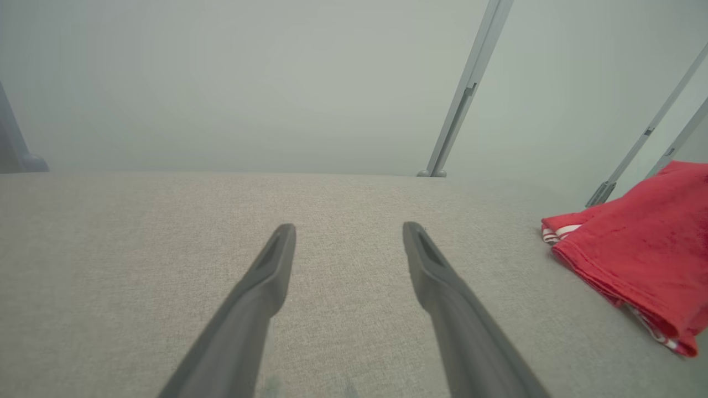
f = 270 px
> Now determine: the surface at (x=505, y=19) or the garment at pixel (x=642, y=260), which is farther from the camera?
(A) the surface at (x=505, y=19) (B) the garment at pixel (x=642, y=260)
A
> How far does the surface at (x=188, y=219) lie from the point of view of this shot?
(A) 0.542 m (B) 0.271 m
B
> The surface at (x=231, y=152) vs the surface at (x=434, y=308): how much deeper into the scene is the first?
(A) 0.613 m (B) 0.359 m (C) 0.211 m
A
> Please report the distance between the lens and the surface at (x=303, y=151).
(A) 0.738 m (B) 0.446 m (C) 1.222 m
A
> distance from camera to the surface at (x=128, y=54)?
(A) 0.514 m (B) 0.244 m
A
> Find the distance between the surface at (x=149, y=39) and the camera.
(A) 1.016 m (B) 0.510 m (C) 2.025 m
B
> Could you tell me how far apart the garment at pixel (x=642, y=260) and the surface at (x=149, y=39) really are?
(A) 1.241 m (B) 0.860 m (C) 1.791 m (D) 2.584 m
B
